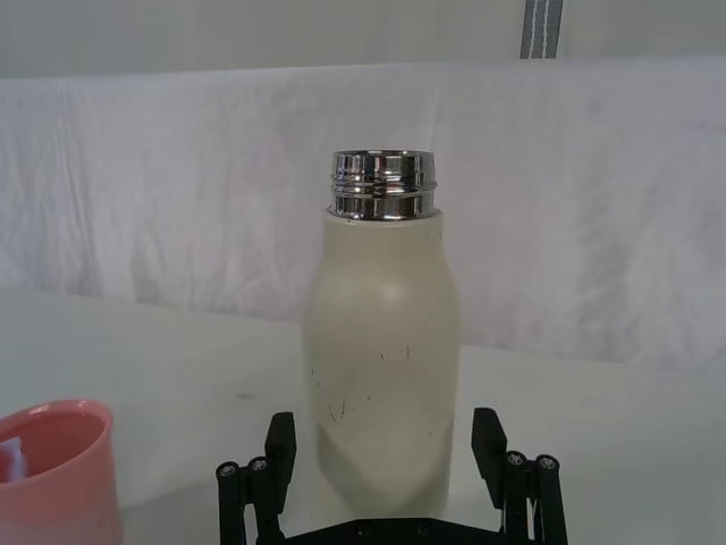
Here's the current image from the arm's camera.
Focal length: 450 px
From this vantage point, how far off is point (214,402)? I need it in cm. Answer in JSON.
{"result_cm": 41.8}
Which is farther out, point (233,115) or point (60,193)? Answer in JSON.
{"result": "point (60,193)"}
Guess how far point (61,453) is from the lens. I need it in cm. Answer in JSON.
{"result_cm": 26.0}
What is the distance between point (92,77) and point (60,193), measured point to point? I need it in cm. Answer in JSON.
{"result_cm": 19.3}
